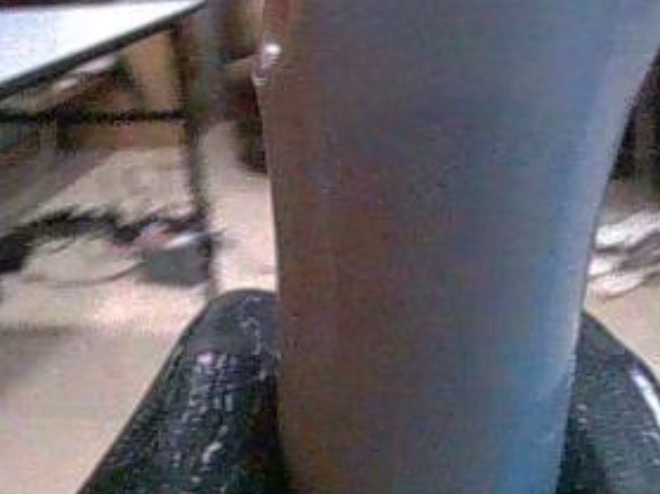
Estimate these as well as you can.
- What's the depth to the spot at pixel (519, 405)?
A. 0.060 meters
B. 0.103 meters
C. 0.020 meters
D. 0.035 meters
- A
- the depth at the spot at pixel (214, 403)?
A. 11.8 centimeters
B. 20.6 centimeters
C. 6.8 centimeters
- C
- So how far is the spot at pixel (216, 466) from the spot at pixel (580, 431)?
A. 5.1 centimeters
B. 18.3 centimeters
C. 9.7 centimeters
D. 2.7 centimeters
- D
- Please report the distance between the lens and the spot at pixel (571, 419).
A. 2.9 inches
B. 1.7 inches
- A
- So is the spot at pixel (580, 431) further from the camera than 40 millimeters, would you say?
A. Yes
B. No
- A
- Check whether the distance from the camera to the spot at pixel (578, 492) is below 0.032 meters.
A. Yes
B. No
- B
